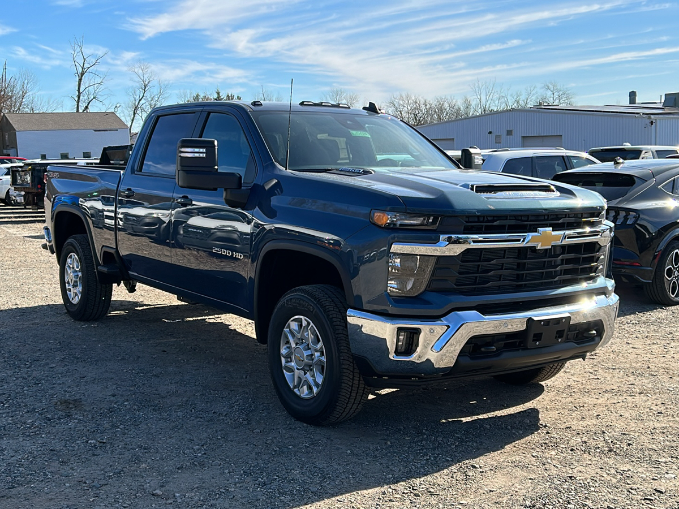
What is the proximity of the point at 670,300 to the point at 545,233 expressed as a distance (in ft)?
15.3

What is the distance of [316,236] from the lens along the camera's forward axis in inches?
182

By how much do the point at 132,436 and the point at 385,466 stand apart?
1547 millimetres

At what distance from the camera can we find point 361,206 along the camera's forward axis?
14.5ft

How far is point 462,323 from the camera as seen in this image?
164 inches

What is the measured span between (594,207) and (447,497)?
6.80 ft

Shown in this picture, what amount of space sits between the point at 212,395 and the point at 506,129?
4074 cm

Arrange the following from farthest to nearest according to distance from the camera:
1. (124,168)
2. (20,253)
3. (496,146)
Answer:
1. (496,146)
2. (20,253)
3. (124,168)

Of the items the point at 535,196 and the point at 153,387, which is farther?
the point at 153,387

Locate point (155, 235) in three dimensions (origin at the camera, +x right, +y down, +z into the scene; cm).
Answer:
(-148, -15, 638)

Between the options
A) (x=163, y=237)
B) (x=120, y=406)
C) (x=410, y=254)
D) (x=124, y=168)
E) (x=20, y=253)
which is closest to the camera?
(x=410, y=254)

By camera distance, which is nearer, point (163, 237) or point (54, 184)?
point (163, 237)

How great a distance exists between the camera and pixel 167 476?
4.09m

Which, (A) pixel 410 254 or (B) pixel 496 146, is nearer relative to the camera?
(A) pixel 410 254

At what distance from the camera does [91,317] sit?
789cm

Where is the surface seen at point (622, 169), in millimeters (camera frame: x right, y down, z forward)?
(3223, -965, 8975)

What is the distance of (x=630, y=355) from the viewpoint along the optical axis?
6481 millimetres

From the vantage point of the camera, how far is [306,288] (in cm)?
476

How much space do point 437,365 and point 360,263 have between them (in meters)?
0.69

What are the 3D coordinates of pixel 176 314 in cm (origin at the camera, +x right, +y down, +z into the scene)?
(-174, 64, 844)

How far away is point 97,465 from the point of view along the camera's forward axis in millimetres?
4249

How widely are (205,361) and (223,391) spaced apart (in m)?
0.92

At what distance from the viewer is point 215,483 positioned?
400cm
